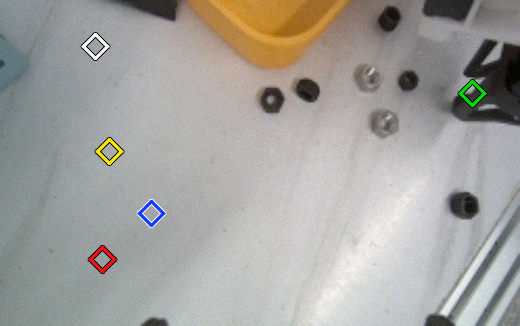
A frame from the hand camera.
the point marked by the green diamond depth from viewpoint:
240mm
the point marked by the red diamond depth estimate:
239mm
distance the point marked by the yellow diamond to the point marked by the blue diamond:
63mm
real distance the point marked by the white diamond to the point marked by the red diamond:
179mm
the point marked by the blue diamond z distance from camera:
248mm
